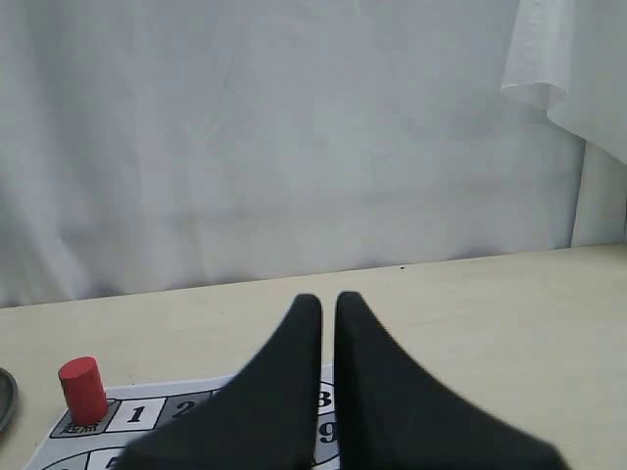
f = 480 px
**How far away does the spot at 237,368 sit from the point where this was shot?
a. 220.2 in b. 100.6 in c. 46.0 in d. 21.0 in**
d.

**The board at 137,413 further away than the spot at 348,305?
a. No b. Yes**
b.

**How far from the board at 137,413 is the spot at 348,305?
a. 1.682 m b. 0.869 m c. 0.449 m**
c.

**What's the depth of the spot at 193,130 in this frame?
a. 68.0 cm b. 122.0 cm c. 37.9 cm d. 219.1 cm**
a.

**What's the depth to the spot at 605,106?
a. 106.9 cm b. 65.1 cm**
b.

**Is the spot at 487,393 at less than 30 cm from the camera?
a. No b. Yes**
a.

